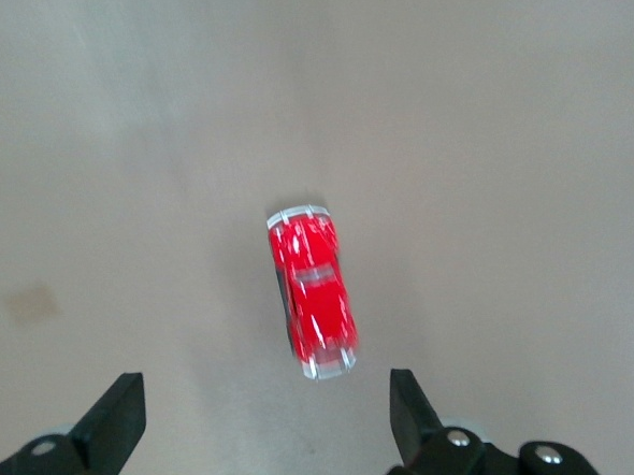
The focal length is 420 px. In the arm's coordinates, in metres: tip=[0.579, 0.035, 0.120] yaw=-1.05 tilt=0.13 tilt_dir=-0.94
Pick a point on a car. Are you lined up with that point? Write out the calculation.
Car: at (303, 239)
Where the gripper would land: (257, 299)
Gap right in the picture ≈ 0.030 m
Gap up in the picture ≈ 0.043 m
Picture right, in the arm's axes = (cos(yaw), sin(yaw)) = (cos(-1.05), sin(-1.05)) = (0.498, -0.867)
Picture up, in the arm's axes = (-sin(yaw), cos(yaw)) = (0.867, 0.498)
Move = gap right × picture right + gap up × picture up = 0.030 × (0.498, -0.867) + 0.043 × (0.867, 0.498) = (0.052, -0.005) m
Target = tip + move = (0.579, 0.035) + (0.052, -0.005) = (0.631, 0.030) m
Length of the move = √(0.052² + (-0.005)²) = 0.052 m
Lined up (within 0.02 m)? 0.052 ≥ 0.02, so no
